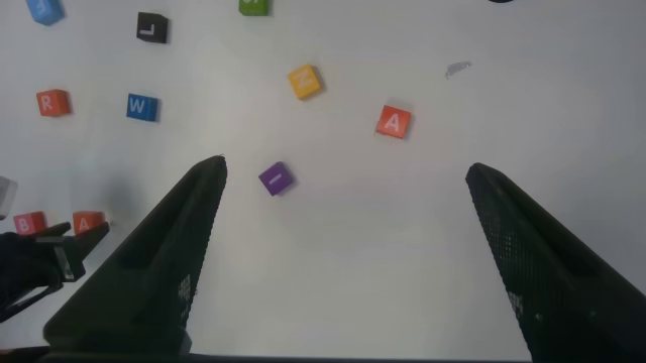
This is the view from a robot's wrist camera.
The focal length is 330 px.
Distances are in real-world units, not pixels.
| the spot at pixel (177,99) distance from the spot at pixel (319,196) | 21 cm |
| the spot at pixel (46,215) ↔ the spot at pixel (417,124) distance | 51 cm |
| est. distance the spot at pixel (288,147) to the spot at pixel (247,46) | 13 cm |
